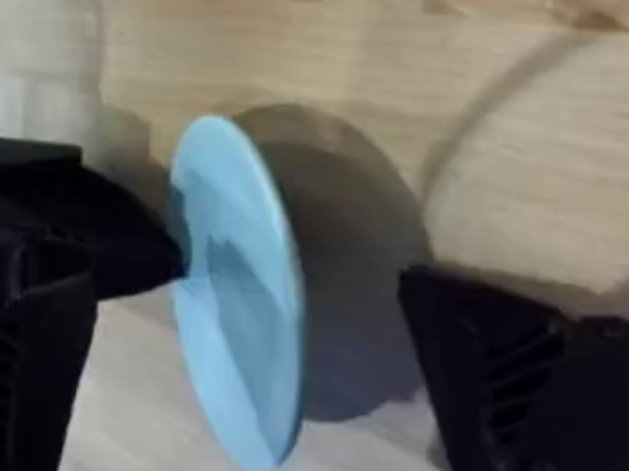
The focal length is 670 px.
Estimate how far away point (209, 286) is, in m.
0.232
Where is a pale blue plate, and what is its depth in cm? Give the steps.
Location: (239, 295)
Endpoints: (234, 125), (243, 463)
Size in pixels = sqrt((243 - 234)^2 + (463 - 125)^2) = 338 px
Real size: about 10.6 cm
Depth = focal length * real size / size in pixels = 670 * 10.6 / 338 = 21.0 cm
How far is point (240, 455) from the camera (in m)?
0.213
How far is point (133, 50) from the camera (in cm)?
25.8
